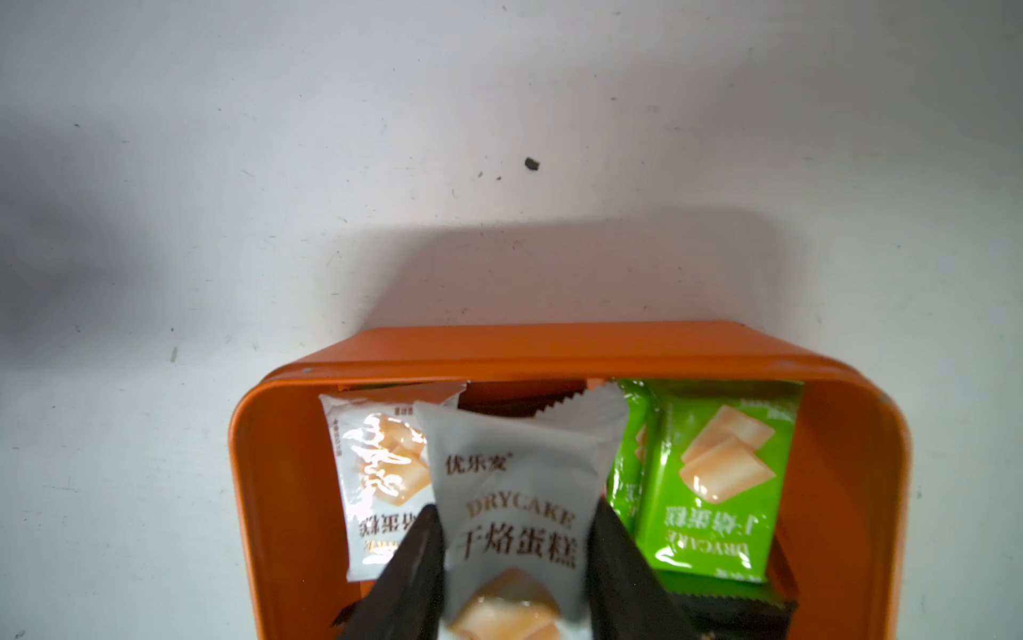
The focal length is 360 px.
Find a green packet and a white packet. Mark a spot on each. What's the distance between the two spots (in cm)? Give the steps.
Green packet: pixel (719, 447), depth: about 11.9 cm
White packet: pixel (381, 458), depth: about 12.6 cm
Offset across the image: about 11.5 cm
Depth offset = 12.6 - 11.9 = 0.7 cm
Distance = sqrt(offset across the image^2 + depth offset^2) = sqrt(11.5^2 + 0.7^2) = 11.5 cm
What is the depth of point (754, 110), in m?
0.131
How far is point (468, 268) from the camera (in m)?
0.148
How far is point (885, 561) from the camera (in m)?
0.100
